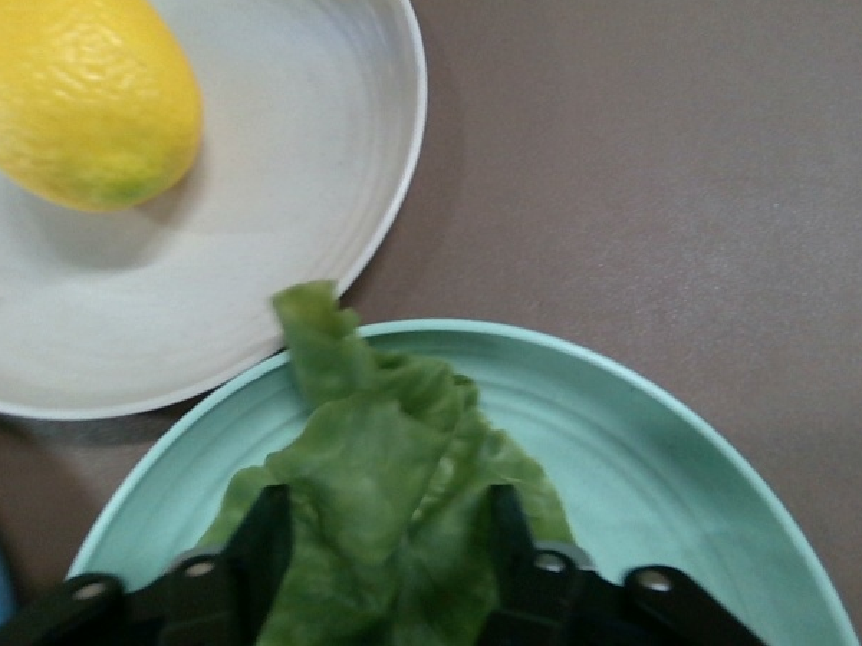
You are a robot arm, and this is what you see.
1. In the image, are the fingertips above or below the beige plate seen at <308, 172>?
below
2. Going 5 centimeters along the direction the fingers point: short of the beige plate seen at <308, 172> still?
no
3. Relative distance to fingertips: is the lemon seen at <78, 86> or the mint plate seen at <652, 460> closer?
the mint plate
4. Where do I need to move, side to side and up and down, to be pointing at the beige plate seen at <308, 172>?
2.8 centimeters to the left; 10.0 centimeters up
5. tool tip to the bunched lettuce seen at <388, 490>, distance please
2.5 centimeters
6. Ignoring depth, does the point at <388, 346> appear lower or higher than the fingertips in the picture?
higher
